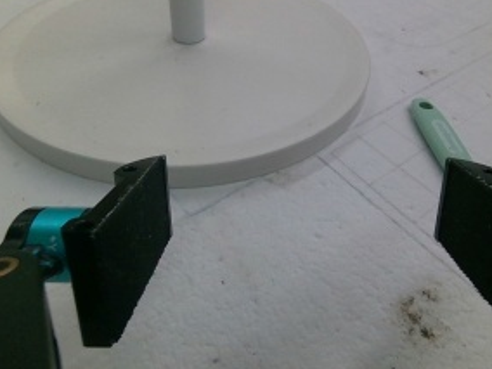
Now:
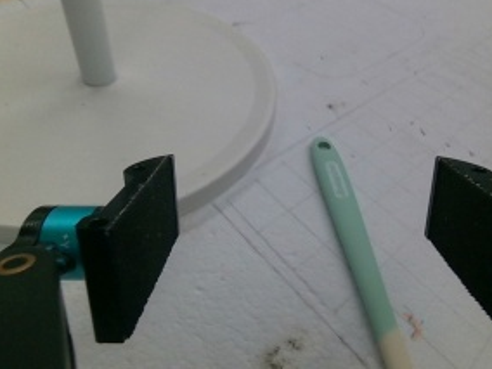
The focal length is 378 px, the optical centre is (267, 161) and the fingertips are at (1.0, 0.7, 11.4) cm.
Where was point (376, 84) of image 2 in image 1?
[465, 54]
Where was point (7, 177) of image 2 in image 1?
[110, 120]
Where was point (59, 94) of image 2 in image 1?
[151, 50]
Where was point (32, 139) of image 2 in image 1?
[129, 88]
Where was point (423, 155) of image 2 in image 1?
out of view
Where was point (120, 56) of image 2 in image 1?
[206, 20]
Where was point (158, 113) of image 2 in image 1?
[251, 70]
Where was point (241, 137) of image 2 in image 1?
[341, 93]
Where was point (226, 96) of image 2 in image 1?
[317, 57]
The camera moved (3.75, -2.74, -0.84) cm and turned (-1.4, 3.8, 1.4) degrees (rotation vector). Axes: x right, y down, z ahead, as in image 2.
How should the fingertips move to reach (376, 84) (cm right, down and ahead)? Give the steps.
Same point in image 1: (465, 54)
Lens distortion: small
With the camera's turn undone = (465, 54) rotated by (1.4, -3.8, -1.4) degrees = (433, 43)
Parallax in x = 433 - 376 = 57 px
Pixels from centre = 433 - 267 = 166 px
Depth = (focal length * move right - pixels from centre * move ahead) / parallax = (378 * 3.75 - 166 * (-0.84)) / 57 = (1417.5 - (-139.44)) / 57 = 1556.94 / 57 = 27.3 cm
Right of the camera: about 8.0 cm
Down from the camera: about -5.7 cm
Offset = (right, down, depth) - fingertips = (8.0, -5.7, 27.3) - (1.0, 0.7, 11.4) = (7.0, -6.4, 15.9) cm
Is that point where the fingertips would close? no
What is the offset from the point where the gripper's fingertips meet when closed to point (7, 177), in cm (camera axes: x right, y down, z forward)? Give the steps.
Same point in image 1: (110, 120)
Lens distortion: small
With the camera's turn undone = (110, 120) rotated by (1.4, -3.8, -1.4) degrees = (78, 114)
Parallax in x = 78 - 7 = 71 px
Pixels from centre = 78 - 267 = -189 px
Depth = (focal length * move right - pixels from centre * move ahead) / parallax = (378 * 3.75 - (-189) * (-0.84)) / 71 = (1417.5 - 158.76) / 71 = 1258.74 / 71 = 17.7 cm
Right of the camera = (x - centre x) * depth / focal length = (7 - 267) * 17.7 / 378 = -12.2 cm
Down from the camera = (y - centre y) * depth / focal length = (177 - 161) * 17.7 / 378 = 0.7 cm
Offset = (right, down, depth) - fingertips = (-12.2, 0.7, 17.7) - (1.0, 0.7, 11.4) = (-13.2, 0.0, 6.3) cm
Is that point where the fingertips would close? no
